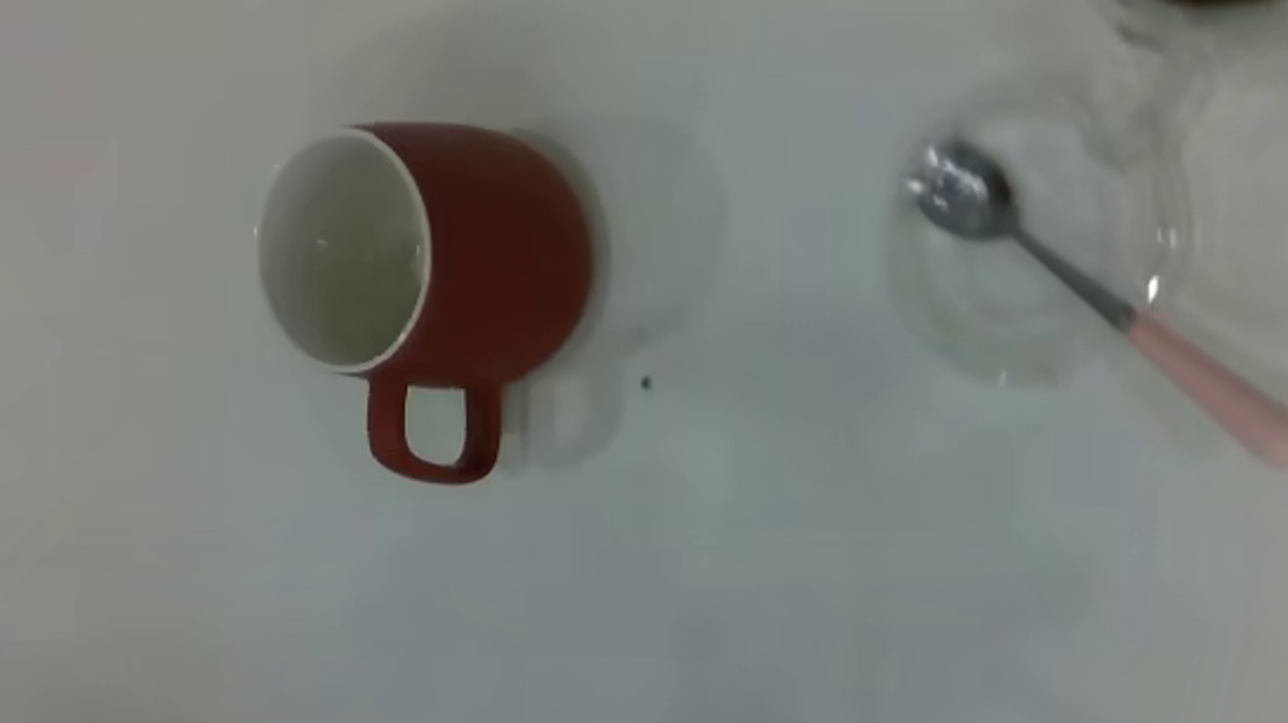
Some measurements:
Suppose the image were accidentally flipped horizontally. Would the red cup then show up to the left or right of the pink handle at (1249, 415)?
right
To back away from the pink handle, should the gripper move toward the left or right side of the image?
left
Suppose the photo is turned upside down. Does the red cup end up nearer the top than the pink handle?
no
